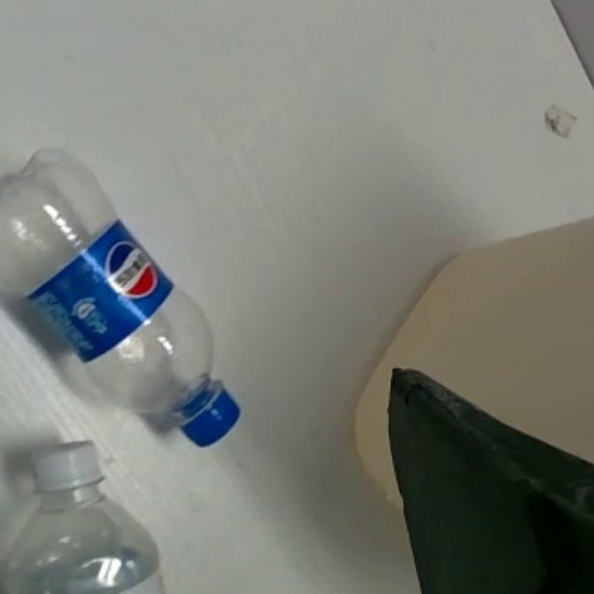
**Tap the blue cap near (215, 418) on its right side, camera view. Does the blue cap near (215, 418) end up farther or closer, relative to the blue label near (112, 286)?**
Closer

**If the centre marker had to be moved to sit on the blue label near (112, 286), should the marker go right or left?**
Left

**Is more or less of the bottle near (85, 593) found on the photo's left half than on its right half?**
More

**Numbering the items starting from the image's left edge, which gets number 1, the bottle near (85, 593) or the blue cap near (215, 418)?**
The bottle

